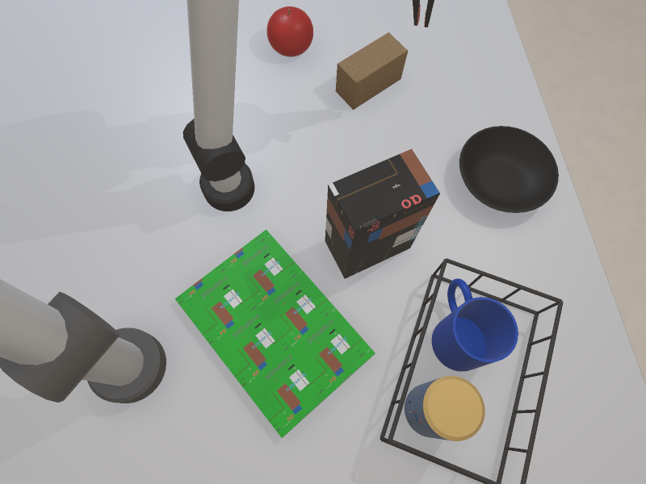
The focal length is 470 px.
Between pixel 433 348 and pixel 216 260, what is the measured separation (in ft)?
1.080

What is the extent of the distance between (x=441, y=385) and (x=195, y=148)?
0.403m

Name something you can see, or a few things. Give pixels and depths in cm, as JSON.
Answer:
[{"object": "bowl", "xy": [509, 169], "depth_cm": 73.8}, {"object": "box", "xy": [371, 70], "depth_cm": 72.4}, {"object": "book", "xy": [274, 331], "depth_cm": 63.2}]

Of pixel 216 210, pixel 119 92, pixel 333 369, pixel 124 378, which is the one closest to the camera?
pixel 124 378

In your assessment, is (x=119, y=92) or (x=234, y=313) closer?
(x=234, y=313)

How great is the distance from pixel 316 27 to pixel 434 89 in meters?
0.239

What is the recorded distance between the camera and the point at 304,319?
0.638 meters

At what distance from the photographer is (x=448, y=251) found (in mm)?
692

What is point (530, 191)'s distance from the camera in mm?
718

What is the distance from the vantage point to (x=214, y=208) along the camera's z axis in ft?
2.332

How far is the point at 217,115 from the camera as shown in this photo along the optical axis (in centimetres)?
52.7

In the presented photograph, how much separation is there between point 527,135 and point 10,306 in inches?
27.39

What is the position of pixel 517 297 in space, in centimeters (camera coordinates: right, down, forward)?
(27.6, 7.9, 66.9)

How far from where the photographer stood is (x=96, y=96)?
78.0cm

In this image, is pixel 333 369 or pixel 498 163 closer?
pixel 333 369

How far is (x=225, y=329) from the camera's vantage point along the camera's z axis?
24.86 inches

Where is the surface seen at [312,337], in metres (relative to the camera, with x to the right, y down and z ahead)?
(-0.015, 0.128, 0.629)

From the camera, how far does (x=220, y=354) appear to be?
0.620 meters
